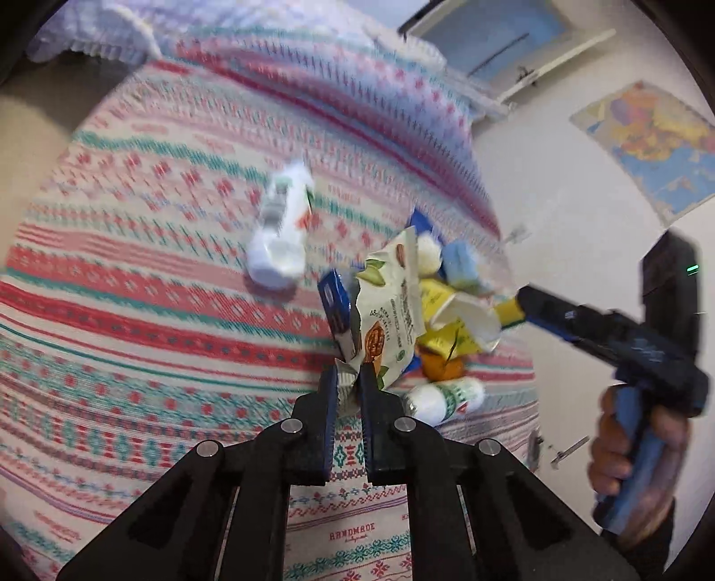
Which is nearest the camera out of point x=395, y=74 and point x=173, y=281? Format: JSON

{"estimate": "point x=173, y=281"}

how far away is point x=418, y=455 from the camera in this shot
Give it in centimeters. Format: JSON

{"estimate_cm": 5.8}

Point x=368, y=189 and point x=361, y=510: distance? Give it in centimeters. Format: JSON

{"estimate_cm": 31.3}

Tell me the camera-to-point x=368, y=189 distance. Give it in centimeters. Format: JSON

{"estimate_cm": 29.8}

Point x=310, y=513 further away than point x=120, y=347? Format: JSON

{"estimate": true}

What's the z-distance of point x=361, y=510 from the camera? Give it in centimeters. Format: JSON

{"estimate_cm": 15.7}

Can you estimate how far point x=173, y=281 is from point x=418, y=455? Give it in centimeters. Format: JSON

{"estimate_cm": 16.0}

